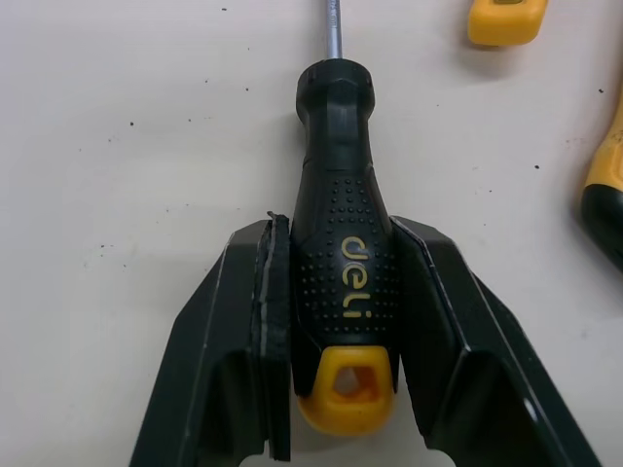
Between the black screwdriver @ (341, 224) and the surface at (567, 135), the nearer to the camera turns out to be the black screwdriver @ (341, 224).
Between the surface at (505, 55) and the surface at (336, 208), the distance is 9 centimeters.
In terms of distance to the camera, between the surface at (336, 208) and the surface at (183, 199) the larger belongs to the surface at (183, 199).
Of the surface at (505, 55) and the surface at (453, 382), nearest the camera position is the surface at (453, 382).
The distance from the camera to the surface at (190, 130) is 12 centimeters.
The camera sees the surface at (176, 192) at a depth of 11 centimeters.
